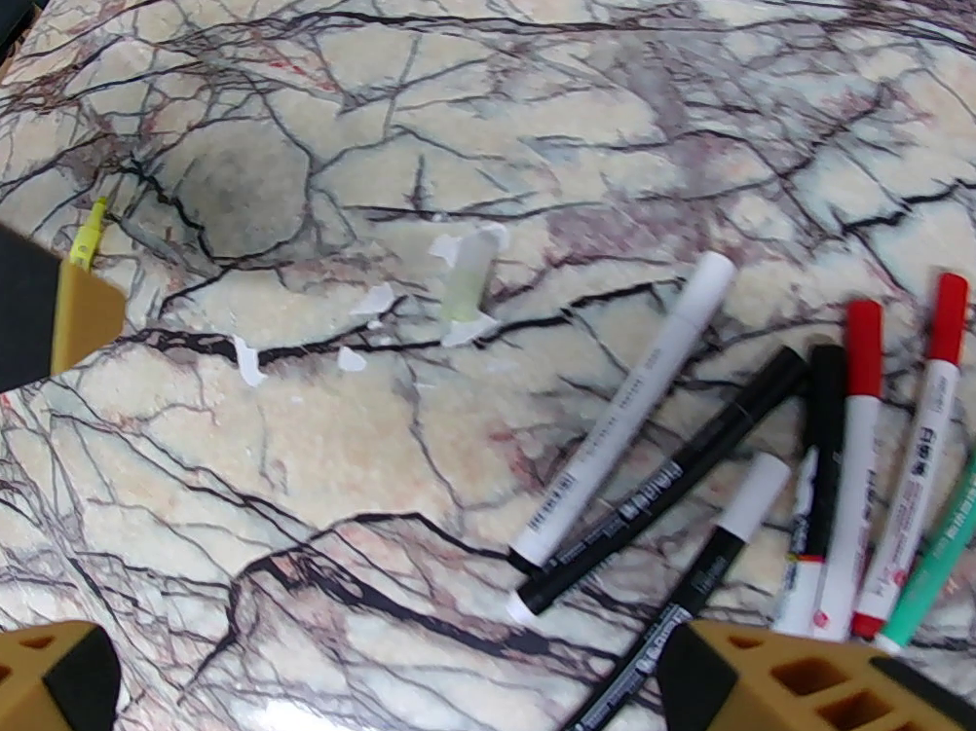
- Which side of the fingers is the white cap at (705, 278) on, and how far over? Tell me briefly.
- 11.9 cm to the right, approximately.
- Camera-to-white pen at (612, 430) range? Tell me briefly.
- The white pen at (612, 430) sits about 22.8 cm away.
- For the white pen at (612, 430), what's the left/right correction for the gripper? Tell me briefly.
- Something like 7.7 cm to the right.
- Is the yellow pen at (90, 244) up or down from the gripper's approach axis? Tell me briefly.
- It's down in the gripper's frame.
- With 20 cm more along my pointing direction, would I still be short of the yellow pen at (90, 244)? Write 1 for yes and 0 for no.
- 1
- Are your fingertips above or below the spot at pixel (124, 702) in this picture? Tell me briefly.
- The fingertips appear above the spot at pixel (124, 702) in the picture.
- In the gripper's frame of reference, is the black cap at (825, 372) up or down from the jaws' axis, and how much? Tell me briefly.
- Go 3.2 cm down.
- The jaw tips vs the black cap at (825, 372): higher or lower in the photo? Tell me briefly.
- The jaw tips are lower in the photo.
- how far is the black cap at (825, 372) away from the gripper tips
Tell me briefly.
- Around 19.5 cm to the black cap at (825, 372).
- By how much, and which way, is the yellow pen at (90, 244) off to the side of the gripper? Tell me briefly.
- 20.2 cm to the left, roughly.
